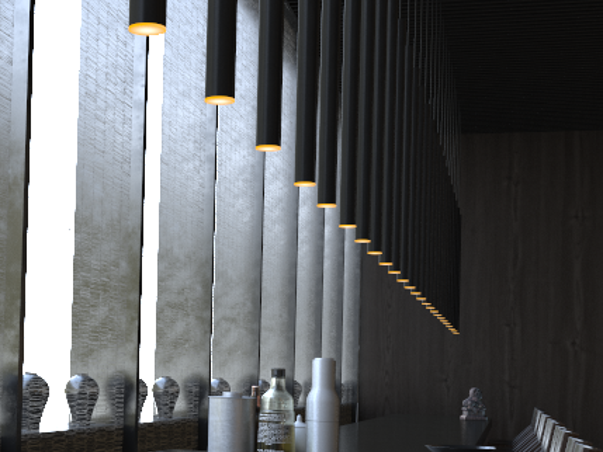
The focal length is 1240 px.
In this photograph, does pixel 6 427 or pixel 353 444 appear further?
pixel 353 444

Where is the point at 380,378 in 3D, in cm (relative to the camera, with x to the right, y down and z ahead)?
(91, 179, 1469)

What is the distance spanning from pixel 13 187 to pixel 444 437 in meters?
4.17

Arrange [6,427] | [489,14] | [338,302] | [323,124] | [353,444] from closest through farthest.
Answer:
[323,124]
[6,427]
[353,444]
[489,14]
[338,302]

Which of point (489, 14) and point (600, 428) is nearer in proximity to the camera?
point (489, 14)

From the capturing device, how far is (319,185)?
13.0 ft

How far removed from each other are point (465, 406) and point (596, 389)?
2.68 meters

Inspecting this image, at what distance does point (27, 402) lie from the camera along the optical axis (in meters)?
4.90

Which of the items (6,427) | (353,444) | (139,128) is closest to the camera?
(6,427)

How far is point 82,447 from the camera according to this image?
5.27 meters

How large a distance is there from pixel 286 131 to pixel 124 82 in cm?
468

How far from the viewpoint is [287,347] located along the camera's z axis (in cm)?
1033

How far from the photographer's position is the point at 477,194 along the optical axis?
14785 mm

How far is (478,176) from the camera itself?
1481cm

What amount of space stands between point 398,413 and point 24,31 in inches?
420

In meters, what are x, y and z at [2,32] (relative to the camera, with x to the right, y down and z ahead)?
(-1.10, -0.72, 4.58)

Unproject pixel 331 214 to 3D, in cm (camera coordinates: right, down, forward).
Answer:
(29, -11, 1284)

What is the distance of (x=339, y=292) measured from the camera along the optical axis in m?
13.3

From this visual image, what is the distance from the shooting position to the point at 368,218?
16.2ft

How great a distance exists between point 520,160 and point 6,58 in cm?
1079

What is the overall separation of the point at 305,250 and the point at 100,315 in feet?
17.8

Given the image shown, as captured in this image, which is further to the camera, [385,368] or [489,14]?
[385,368]

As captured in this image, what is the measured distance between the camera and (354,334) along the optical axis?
14.8 meters
